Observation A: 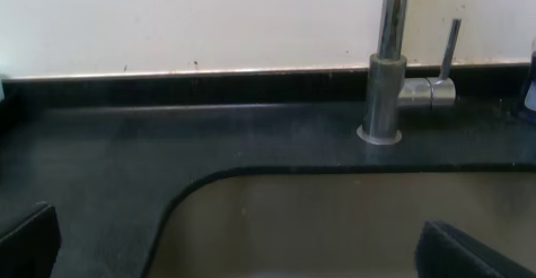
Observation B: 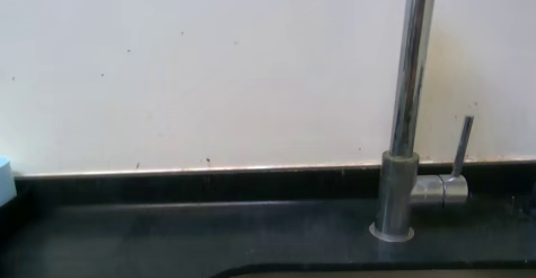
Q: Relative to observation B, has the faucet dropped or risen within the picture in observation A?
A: risen
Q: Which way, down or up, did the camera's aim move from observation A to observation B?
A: up
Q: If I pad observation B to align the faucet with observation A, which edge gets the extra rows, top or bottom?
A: bottom
